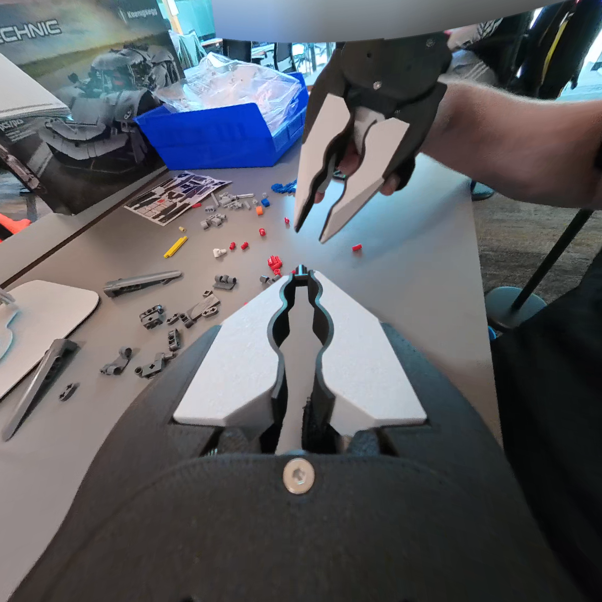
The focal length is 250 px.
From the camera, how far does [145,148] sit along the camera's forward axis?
0.556 metres

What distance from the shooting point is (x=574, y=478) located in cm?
11.9

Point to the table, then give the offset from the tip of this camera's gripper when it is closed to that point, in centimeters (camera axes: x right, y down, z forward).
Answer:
(407,293), offset (9.6, 0.9, 7.8)

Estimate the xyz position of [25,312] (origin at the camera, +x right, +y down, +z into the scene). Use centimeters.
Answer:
(-33.1, 1.4, 30.3)

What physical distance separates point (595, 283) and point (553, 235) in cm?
153.9

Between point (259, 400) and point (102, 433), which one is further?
point (102, 433)

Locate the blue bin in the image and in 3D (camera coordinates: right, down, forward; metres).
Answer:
[215, 136], at (-0.157, -0.301, 0.463)

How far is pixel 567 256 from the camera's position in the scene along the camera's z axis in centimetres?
116.1

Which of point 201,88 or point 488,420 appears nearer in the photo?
point 488,420

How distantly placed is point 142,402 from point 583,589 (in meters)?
0.188

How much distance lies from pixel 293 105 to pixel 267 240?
1.135 feet

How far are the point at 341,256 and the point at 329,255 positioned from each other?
0.015m

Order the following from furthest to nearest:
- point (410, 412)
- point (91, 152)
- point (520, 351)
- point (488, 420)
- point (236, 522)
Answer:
point (91, 152) → point (520, 351) → point (488, 420) → point (410, 412) → point (236, 522)

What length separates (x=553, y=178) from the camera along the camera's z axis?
28.4 cm

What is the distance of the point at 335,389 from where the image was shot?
7.0 cm

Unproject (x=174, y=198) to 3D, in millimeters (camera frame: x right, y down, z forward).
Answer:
(-227, -184, 455)

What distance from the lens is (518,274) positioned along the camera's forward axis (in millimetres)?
1135

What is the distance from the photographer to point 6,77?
24.8cm

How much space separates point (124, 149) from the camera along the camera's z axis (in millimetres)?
523
